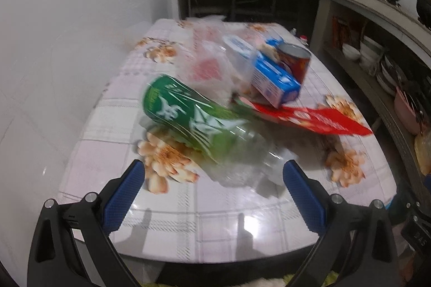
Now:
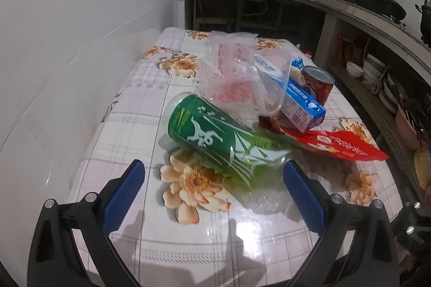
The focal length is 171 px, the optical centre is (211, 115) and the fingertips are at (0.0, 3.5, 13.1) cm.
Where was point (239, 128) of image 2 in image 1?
[202, 102]
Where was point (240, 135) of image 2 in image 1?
[200, 107]
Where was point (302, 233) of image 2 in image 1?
[272, 209]
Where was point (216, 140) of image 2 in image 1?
[181, 113]
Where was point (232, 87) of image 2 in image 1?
[201, 66]
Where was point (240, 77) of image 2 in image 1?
[207, 56]
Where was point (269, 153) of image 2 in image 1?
[225, 122]
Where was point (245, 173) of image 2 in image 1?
[205, 143]
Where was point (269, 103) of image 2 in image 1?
[238, 79]
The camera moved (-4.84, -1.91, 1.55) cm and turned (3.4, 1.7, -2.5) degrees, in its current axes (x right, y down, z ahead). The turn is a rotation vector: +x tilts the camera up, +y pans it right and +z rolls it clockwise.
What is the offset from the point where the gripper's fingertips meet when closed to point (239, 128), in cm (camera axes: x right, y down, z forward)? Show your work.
In image 1: (202, 102)
Lens distortion: small
Corrected for the turn = (202, 102) rotated by (-3.4, -1.7, 2.5) degrees = (197, 112)
Disparity in x = 197 − 239 = -42 px
Pixels from centre = 197 − 211 = -14 px
Depth = (focal length × move right − pixels from centre × move ahead) / disparity = (171 × (-4.84) − (-14) × 1.55) / (-42) = (-827.64 − (-21.7)) / (-42) = -805.94 / (-42) = 19.2 cm
Right of the camera = (x − centre x) × depth / focal length = (239 − 211) × 19.2 / 171 = 3.1 cm
Down from the camera = (y − centre y) × depth / focal length = (128 − 115) × 19.2 / 171 = 1.5 cm
Offset = (right, down, depth) − fingertips = (3.1, 1.5, 19.2) − (0.0, 3.5, 13.1) = (3.1, -2.0, 6.1) cm
Would the fingertips close on that exact spot? no
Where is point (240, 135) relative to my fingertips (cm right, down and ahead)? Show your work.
In image 1: (200, 107)
Lens distortion: small
Corrected for the turn = (200, 107) rotated by (-3.4, -1.7, 2.5) degrees = (195, 117)
Disparity in x = 195 − 240 = -45 px
Pixels from centre = 195 − 211 = -16 px
Depth = (focal length × move right − pixels from centre × move ahead) / disparity = (171 × (-4.84) − (-16) × 1.55) / (-45) = (-827.64 − (-24.8)) / (-45) = -802.84 / (-45) = 17.8 cm
Right of the camera = (x − centre x) × depth / focal length = (240 − 211) × 17.8 / 171 = 3.0 cm
Down from the camera = (y − centre y) × depth / focal length = (135 − 115) × 17.8 / 171 = 2.1 cm
Offset = (right, down, depth) − fingertips = (3.0, 2.1, 17.8) − (0.0, 3.5, 13.1) = (3.0, -1.4, 4.7) cm
Would the fingertips close on that exact spot? no
